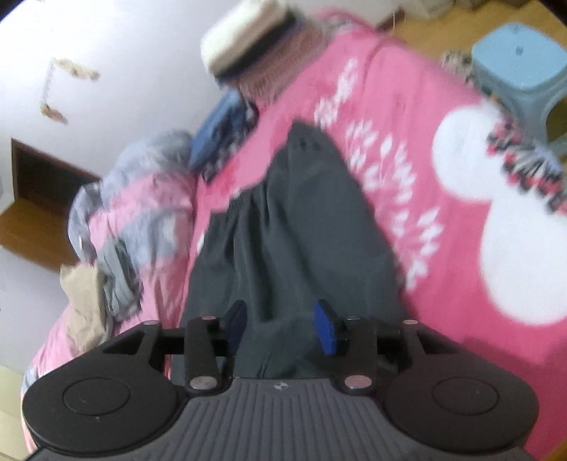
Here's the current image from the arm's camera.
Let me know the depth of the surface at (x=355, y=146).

0.285 m.

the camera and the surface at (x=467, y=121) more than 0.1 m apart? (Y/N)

Y.

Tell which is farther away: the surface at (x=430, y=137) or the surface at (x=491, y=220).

The surface at (x=430, y=137).

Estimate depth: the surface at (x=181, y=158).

0.777 m.

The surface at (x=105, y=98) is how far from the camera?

1.271 m.

